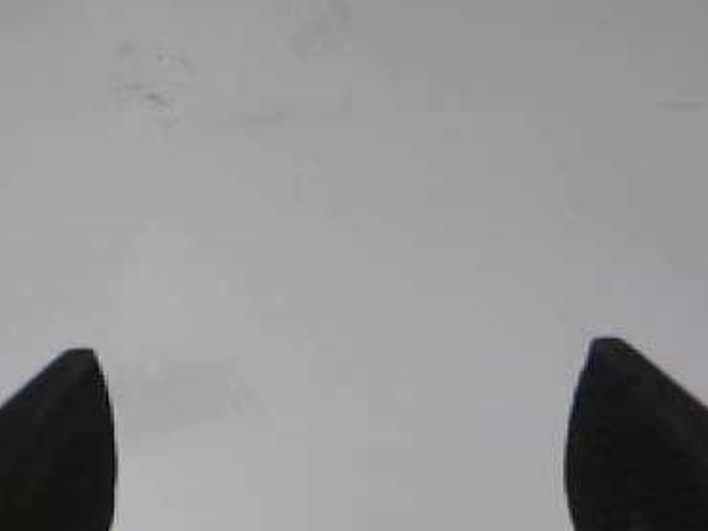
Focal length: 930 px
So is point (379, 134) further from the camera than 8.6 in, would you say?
Yep.

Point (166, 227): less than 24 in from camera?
Yep.

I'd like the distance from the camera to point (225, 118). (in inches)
The depth is 17.6 in.

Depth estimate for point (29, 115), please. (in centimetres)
Somewhere near 44.9 cm.

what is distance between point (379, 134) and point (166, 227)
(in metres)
About 0.110 m apart.

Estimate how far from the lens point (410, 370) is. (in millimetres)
Roughly 367 mm from the viewpoint.

